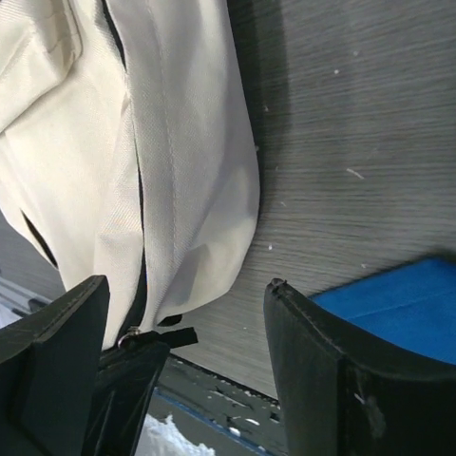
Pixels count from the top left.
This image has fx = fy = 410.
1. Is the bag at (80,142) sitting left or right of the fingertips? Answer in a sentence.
Aligning the TCP with the bag at (80,142) requires a shift to the left.
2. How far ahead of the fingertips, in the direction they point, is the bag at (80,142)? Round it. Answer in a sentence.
Along the gripper's pointing direction, the bag at (80,142) lies ahead of the fingertips by 11 centimetres.
